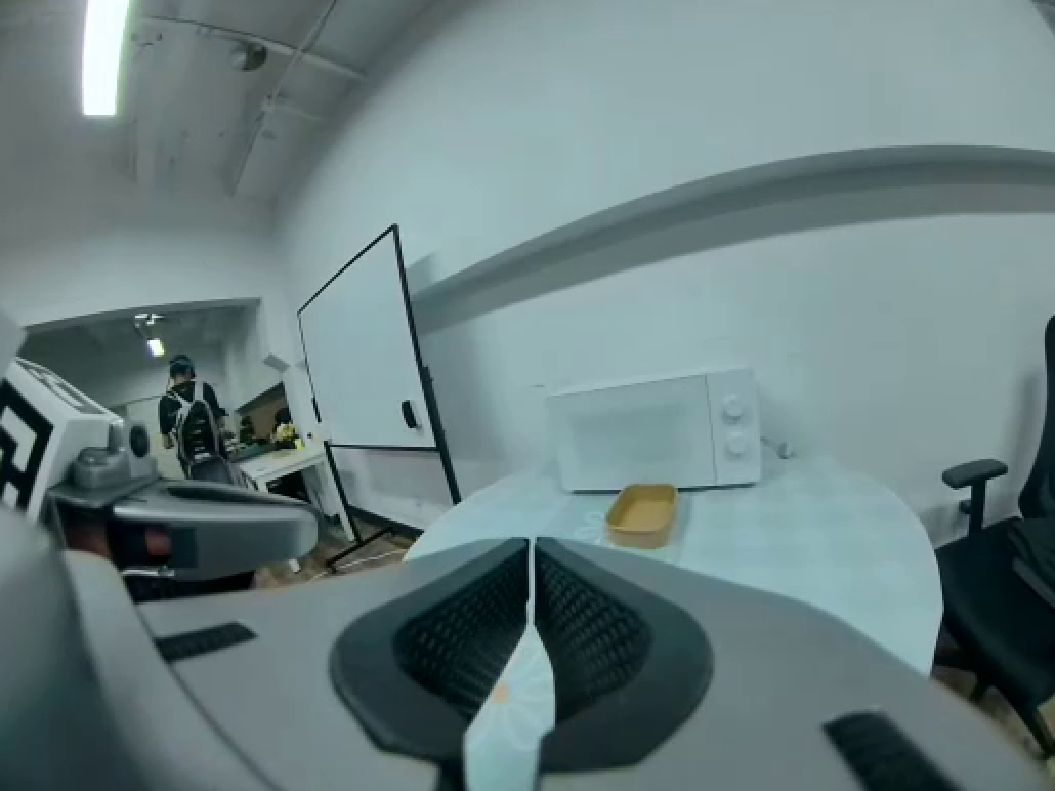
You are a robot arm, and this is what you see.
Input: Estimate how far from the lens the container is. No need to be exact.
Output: approximately 0.59 metres
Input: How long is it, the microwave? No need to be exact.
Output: approximately 0.45 metres
